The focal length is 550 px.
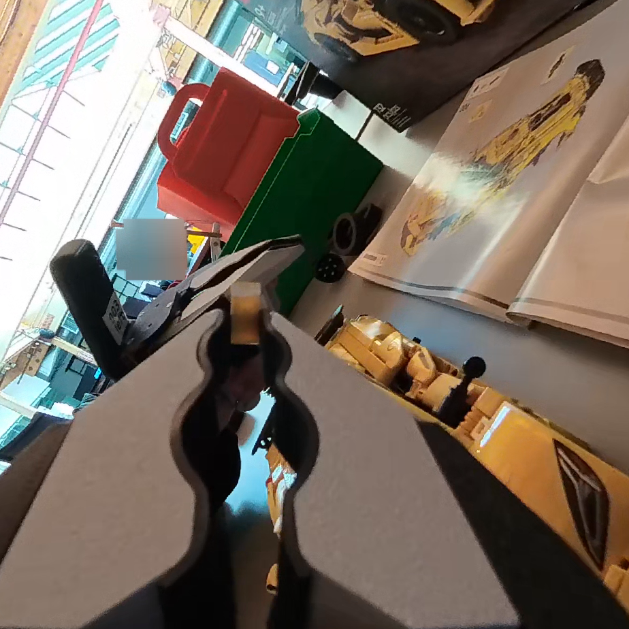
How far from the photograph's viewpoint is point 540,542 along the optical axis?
7.5 centimetres

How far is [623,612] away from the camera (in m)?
0.07

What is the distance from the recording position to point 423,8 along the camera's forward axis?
485 mm

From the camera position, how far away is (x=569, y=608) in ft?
0.22

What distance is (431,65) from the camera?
540 millimetres

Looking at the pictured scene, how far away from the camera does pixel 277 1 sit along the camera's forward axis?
577mm
